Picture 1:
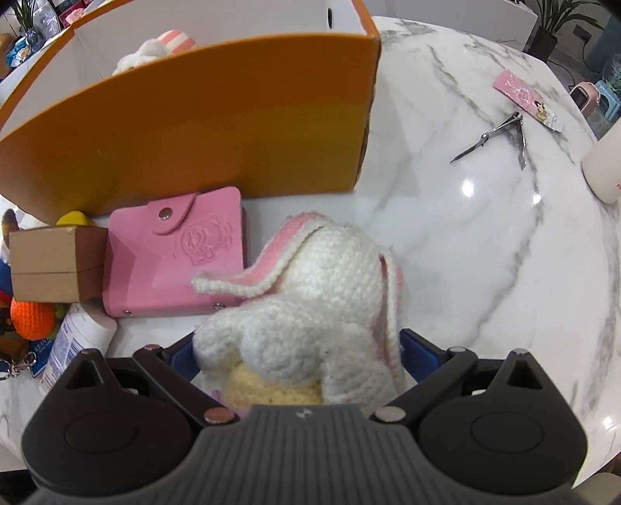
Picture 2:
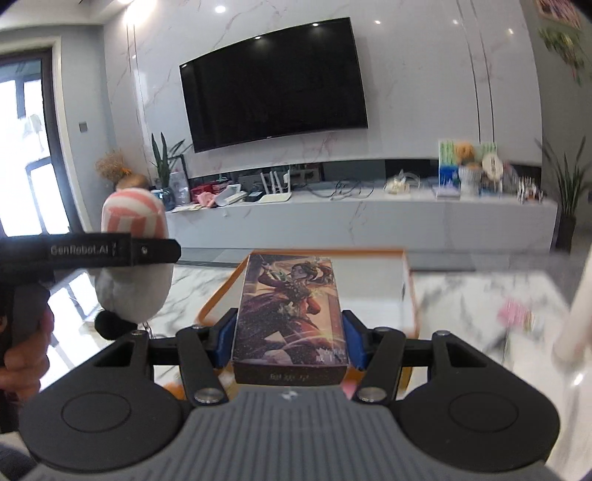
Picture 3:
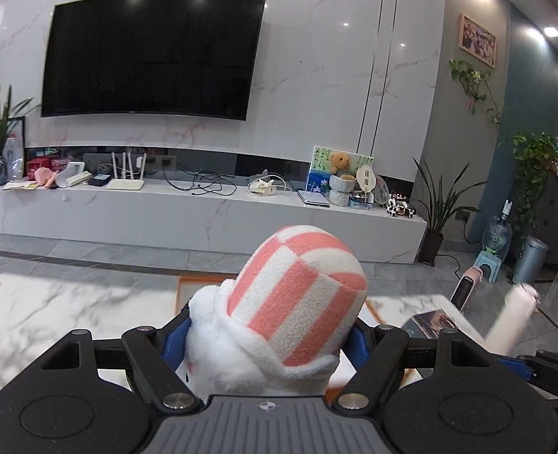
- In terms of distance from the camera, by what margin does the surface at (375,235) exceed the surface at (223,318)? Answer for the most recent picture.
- 66.8 inches
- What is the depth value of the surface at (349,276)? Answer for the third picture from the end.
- 4.0 inches
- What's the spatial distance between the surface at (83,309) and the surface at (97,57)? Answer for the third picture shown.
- 53.8 inches
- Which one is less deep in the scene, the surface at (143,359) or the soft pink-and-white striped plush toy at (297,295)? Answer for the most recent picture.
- the surface at (143,359)
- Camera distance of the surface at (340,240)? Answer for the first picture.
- 4.2 inches
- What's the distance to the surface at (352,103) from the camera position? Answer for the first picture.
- 4.6 inches
